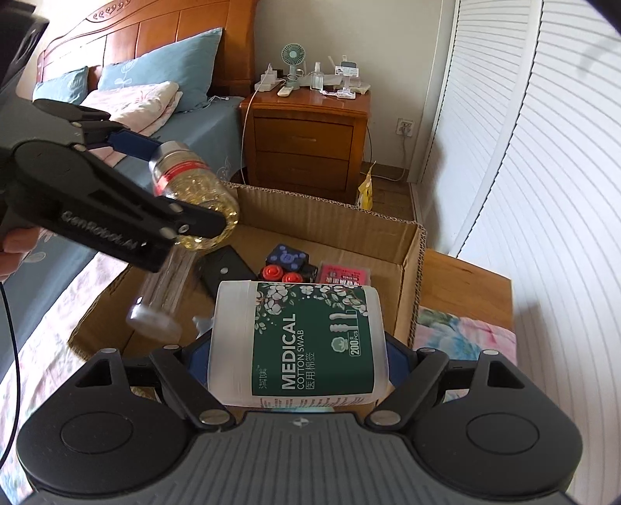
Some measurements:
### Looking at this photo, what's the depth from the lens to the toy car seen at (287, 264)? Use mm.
280

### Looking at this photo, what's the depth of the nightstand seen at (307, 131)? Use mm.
982

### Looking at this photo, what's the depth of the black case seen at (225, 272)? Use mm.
293

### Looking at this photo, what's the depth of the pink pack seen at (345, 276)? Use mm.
293

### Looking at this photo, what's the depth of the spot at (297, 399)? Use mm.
106

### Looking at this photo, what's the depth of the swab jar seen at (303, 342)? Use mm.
115

